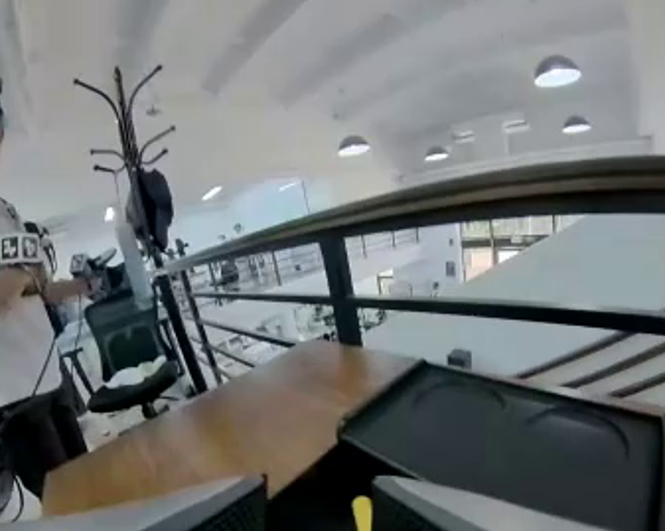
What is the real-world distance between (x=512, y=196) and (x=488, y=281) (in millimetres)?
1630

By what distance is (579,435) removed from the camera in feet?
0.53

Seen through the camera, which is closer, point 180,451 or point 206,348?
point 180,451

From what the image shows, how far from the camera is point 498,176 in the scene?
1.467ft

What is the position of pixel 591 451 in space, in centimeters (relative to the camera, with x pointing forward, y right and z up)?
(14.5, 18.6, -11.9)

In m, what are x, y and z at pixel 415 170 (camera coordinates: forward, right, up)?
(6.180, 1.694, 1.992)

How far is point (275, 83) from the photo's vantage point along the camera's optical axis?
4672mm

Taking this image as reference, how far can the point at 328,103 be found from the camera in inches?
210.45

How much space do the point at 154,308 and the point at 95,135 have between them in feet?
11.73

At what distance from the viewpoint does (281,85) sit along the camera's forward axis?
15.561 feet

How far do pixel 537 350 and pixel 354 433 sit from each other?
196.1 cm

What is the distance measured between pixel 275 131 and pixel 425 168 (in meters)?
3.05

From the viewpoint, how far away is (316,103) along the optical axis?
17.455ft

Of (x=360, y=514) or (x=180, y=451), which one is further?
(x=180, y=451)

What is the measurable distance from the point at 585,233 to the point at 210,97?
206.18 inches

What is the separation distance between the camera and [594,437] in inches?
6.08

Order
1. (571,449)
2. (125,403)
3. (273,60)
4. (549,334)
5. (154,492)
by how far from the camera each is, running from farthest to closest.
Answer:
(273,60) → (549,334) → (125,403) → (154,492) → (571,449)

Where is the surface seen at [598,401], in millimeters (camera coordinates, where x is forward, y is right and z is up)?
(181, 222, -98)

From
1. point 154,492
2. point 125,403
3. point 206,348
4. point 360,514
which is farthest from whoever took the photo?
point 206,348

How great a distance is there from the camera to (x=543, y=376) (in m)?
1.58

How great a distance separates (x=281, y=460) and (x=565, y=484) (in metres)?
0.28

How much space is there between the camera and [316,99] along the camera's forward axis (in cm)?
521.5

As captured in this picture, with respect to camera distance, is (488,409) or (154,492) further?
(154,492)
